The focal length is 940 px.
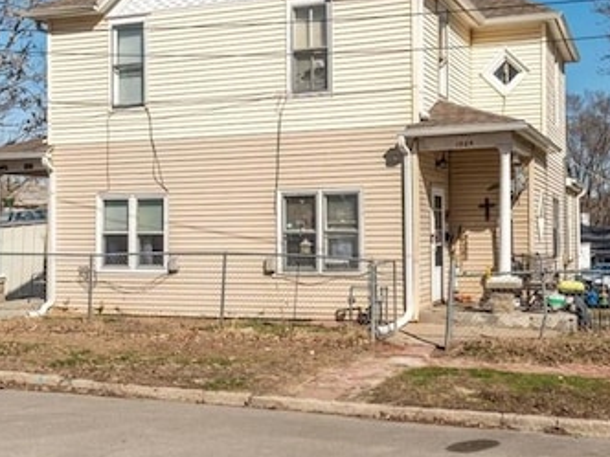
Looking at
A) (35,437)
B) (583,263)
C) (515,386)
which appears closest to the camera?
(35,437)

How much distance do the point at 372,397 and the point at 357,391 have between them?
0.36m

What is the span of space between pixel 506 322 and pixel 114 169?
27.1ft

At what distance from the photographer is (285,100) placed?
56.7 ft

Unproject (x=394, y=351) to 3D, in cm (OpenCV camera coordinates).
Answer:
(126, 173, 1339)

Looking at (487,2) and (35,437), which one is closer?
(35,437)

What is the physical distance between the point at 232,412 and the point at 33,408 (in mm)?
2122

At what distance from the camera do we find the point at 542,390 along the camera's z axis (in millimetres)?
10038

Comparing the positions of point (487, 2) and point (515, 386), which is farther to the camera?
point (487, 2)

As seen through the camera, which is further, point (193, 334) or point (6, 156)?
point (6, 156)

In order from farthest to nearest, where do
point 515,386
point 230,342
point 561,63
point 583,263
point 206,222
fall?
point 583,263 > point 561,63 > point 206,222 > point 230,342 > point 515,386

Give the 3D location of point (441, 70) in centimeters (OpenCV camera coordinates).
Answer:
(263, -303, 1794)

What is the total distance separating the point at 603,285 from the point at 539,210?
2060 mm

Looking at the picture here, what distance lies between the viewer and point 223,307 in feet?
54.4

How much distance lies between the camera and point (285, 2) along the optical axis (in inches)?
679

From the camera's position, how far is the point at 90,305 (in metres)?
17.2

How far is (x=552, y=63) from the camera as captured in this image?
20.8 meters

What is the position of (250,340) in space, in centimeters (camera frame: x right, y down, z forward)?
(-82, 169, 1437)

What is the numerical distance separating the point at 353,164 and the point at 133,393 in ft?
23.6

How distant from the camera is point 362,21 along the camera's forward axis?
54.7 ft

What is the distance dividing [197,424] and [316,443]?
1413 mm

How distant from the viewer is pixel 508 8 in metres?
19.6

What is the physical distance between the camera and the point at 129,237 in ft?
61.0
